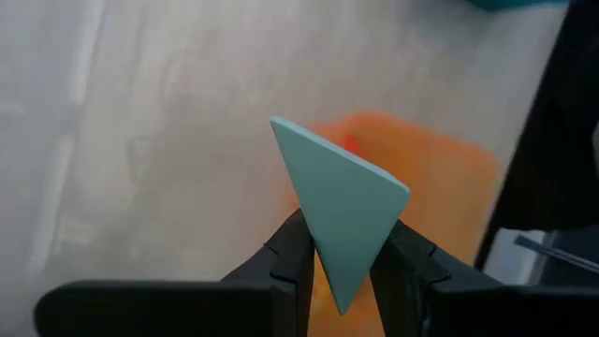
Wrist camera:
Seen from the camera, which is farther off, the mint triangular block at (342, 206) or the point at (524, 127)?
Probably the point at (524, 127).

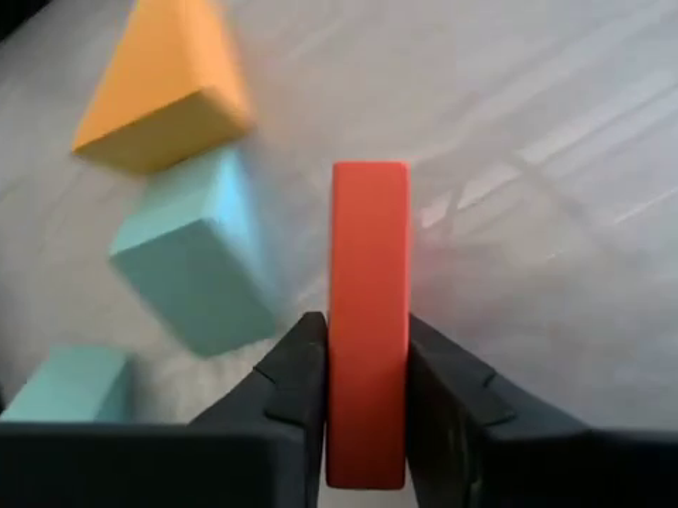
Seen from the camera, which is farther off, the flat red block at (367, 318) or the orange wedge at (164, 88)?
Probably the orange wedge.

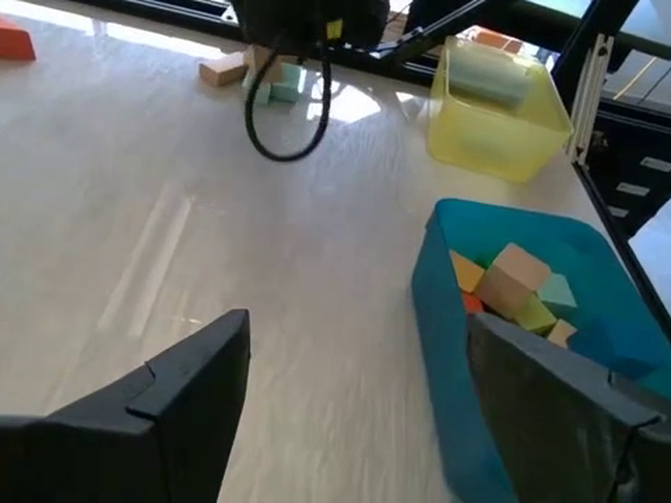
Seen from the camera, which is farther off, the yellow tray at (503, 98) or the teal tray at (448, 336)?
Probably the yellow tray.

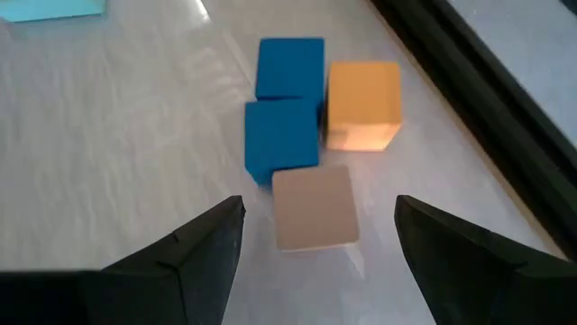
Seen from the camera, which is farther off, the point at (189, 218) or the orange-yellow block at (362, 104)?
Probably the point at (189, 218).

